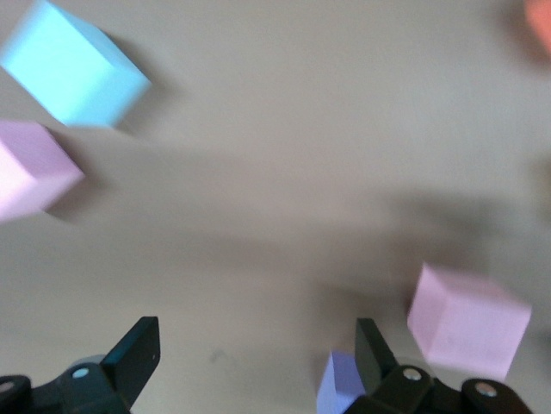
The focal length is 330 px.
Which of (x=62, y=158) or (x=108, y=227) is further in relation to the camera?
(x=108, y=227)

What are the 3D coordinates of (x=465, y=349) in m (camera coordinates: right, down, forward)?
(0.147, 0.109, 0.260)

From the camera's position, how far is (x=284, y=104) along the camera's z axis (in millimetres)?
291

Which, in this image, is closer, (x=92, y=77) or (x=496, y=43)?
(x=92, y=77)

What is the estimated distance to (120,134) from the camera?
31.1 centimetres

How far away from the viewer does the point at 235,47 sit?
0.285 metres

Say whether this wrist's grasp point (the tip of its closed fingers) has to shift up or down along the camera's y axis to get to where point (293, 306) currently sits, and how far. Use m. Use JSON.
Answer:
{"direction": "down", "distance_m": 0.033}

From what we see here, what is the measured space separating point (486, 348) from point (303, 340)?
0.525 feet

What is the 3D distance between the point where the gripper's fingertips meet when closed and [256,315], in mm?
178

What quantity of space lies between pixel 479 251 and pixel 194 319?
0.933ft

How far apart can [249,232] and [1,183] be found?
0.207 meters

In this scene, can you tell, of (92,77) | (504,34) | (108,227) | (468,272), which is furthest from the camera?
(108,227)

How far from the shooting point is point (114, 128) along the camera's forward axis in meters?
0.310

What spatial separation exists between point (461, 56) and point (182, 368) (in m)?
0.400

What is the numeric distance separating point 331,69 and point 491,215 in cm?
19.0

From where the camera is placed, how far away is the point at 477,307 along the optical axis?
252mm

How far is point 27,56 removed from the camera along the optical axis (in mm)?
242

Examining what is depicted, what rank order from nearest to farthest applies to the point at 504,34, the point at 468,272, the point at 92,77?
the point at 92,77 → the point at 504,34 → the point at 468,272

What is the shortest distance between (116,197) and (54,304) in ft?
0.479

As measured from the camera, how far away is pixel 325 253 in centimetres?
31.6

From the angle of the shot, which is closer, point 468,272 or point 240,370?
point 468,272

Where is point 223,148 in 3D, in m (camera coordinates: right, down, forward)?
(-0.050, -0.056, 0.304)

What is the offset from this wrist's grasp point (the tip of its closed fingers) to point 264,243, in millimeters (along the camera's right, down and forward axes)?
(-3, -31, 156)

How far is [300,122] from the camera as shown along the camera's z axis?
29.3 centimetres

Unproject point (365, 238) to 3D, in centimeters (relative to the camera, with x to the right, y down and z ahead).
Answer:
(8.1, 2.6, 30.9)

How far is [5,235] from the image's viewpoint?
0.345 metres

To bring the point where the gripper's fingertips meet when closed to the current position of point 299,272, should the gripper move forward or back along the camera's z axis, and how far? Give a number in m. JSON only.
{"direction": "forward", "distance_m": 0.159}
